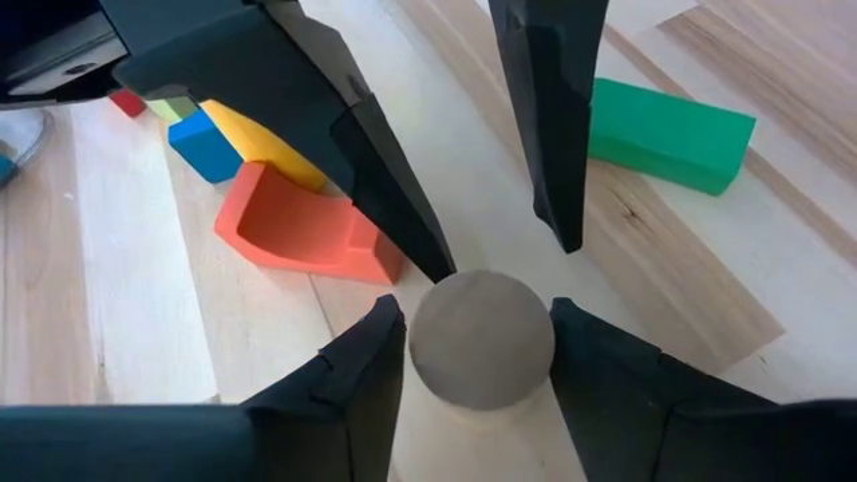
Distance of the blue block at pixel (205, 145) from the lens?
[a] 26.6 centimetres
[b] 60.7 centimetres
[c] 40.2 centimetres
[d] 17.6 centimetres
d
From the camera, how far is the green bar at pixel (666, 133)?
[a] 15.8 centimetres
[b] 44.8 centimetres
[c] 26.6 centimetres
a
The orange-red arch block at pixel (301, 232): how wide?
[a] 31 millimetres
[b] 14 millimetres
a
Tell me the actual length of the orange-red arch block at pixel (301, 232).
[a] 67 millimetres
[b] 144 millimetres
a
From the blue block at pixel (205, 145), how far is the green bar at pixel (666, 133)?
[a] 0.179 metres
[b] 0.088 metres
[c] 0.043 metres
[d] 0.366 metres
a
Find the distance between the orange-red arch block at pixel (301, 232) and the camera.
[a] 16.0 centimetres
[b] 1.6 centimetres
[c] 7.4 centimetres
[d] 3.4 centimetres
a
